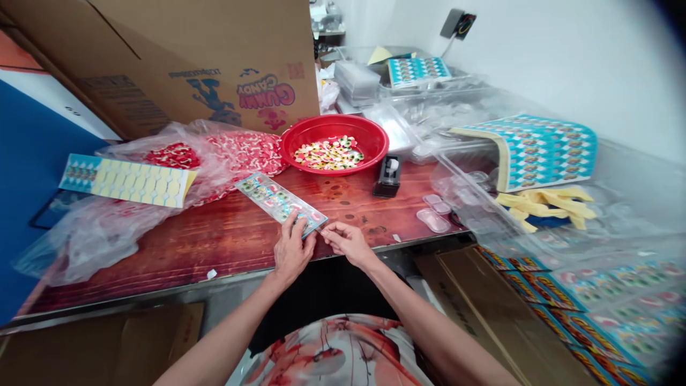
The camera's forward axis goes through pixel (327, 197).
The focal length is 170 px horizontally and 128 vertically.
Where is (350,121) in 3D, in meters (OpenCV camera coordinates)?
(0.069, -0.298, 0.495)

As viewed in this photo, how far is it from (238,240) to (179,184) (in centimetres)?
21.2

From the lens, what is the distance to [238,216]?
0.45 meters

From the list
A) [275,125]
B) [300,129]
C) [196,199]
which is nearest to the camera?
[196,199]

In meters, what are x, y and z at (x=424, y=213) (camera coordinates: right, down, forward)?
(0.252, 0.055, 0.435)

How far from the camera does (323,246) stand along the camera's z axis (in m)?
0.43

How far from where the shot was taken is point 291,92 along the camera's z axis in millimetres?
510

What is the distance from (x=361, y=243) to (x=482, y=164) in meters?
0.46

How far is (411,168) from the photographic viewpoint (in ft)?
1.76

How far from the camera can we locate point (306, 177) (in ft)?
1.74

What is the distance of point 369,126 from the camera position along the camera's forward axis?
19.21 inches

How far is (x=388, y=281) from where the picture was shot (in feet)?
0.91

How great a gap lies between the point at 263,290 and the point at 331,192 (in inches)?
12.95

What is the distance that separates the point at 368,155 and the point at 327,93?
0.42 metres

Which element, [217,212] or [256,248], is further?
[217,212]

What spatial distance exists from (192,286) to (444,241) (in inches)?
47.47

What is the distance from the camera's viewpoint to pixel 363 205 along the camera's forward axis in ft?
1.50

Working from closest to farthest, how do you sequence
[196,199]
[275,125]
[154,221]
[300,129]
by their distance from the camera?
[154,221]
[196,199]
[300,129]
[275,125]

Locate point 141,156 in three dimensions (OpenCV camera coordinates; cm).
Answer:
(-56.4, -16.6, 50.7)

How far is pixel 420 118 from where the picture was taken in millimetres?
573

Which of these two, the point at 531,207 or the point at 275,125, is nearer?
the point at 531,207

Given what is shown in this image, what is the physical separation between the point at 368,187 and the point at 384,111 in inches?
15.65

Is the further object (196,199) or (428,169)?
(428,169)
